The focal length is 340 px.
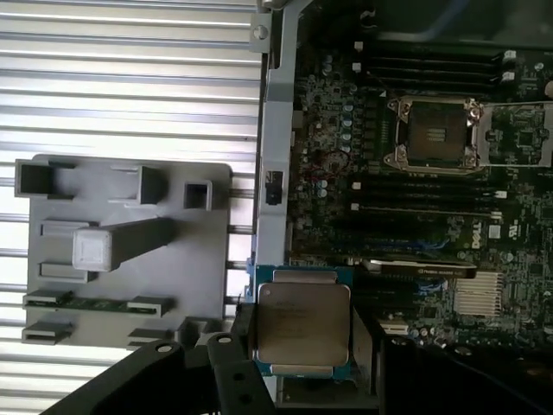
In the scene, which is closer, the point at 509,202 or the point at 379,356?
the point at 379,356

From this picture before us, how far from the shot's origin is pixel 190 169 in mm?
367

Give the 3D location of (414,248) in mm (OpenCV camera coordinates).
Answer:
(136, 37, 337)

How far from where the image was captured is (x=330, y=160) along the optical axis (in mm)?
348

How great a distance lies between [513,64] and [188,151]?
337 mm

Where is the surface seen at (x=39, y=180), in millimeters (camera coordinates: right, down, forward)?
(-250, -33, 355)

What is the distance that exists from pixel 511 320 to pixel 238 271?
0.292 meters

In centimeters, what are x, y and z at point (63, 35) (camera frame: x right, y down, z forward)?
(-23.4, -19.3, 36.9)

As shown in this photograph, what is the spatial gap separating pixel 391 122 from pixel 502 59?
0.120m

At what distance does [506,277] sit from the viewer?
0.352m

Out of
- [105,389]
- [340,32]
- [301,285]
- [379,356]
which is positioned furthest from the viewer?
[340,32]

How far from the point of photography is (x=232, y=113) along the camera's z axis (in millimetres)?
368

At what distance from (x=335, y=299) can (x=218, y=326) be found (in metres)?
0.251

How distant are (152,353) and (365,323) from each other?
8.0cm

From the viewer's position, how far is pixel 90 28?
368 mm

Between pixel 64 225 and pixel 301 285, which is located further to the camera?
pixel 64 225

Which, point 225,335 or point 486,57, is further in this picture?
point 486,57

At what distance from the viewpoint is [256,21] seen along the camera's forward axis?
0.693 ft

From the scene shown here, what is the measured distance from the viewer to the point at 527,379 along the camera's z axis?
0.295ft

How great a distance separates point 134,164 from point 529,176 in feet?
1.361

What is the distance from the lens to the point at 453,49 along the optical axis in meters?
0.342

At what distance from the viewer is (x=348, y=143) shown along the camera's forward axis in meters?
0.347

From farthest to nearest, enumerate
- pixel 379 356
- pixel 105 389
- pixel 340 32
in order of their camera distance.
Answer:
pixel 340 32, pixel 379 356, pixel 105 389
